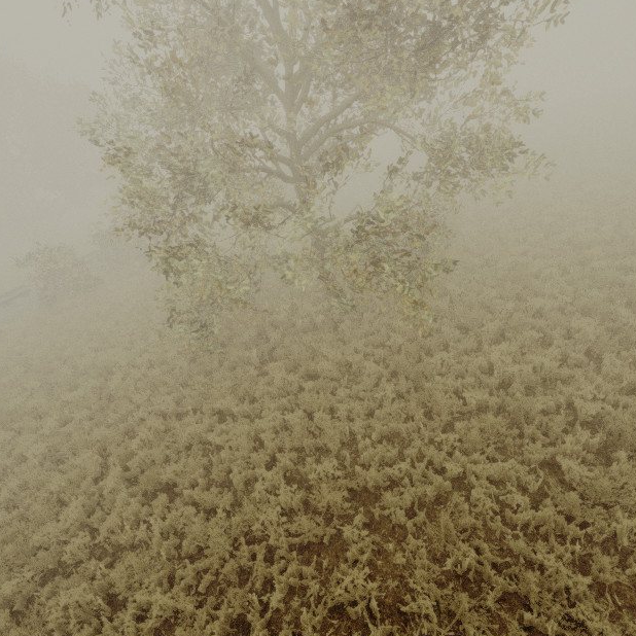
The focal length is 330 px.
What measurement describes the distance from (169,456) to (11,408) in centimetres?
686

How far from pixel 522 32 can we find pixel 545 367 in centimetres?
669

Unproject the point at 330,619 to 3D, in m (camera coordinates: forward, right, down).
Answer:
(5.03, 0.20, 4.65)

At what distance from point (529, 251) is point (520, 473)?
9.32m

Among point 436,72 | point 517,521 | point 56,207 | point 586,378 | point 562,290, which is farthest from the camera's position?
point 56,207

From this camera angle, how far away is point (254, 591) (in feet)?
18.2

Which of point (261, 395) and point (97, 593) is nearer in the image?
point (97, 593)

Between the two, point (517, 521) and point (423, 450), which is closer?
point (517, 521)

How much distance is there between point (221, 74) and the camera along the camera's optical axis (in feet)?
34.7

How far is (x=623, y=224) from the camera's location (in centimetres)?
1248

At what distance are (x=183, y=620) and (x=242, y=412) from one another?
418 cm

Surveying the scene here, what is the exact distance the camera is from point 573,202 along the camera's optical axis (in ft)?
49.7

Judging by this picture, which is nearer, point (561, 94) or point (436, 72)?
point (436, 72)

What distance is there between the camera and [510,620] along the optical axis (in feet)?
14.2

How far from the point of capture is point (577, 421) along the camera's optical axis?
6.36 m

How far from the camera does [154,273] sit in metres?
18.4

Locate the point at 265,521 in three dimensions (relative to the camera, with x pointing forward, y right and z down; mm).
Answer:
(5985, -968, 3725)

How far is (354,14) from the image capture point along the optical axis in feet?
18.3

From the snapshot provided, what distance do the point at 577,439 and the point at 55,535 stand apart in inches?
420

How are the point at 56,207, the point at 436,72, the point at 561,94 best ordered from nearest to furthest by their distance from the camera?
1. the point at 436,72
2. the point at 56,207
3. the point at 561,94

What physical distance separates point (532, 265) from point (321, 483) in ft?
33.1

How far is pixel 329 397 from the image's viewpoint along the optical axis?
27.7ft
